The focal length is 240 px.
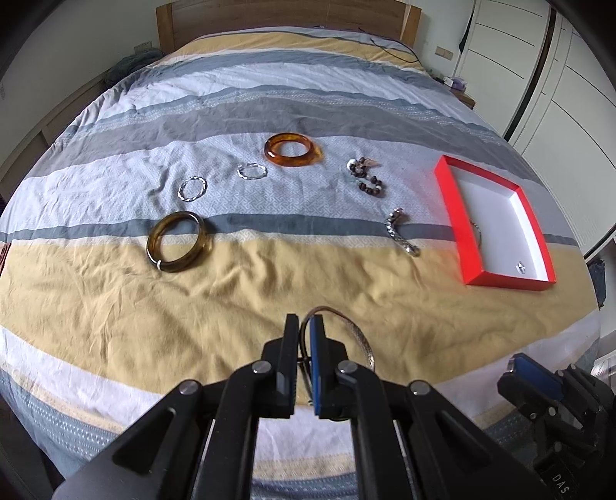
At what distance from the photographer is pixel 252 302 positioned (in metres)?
0.203

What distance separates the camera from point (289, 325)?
10.7 cm

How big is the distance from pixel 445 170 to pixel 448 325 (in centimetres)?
22.5

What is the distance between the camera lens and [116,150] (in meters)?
0.329

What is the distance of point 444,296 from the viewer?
0.733ft

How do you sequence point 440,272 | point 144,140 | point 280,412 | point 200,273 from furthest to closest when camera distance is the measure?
point 144,140 → point 440,272 → point 200,273 → point 280,412

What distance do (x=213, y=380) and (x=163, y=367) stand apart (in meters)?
0.049

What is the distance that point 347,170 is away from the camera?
313 millimetres

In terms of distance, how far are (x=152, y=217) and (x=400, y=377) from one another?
32.4 cm

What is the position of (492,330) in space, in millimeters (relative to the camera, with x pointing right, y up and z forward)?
(219, -84, 201)

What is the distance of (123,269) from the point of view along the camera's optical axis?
0.675ft

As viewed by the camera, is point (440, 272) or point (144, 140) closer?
point (440, 272)

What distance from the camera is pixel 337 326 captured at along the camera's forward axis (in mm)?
197

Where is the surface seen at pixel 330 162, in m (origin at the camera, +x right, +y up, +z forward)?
(0.037, 0.139, 0.320)

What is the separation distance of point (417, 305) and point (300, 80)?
63.1 cm

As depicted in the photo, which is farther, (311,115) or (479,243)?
(311,115)

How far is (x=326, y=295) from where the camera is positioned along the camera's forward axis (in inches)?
8.50
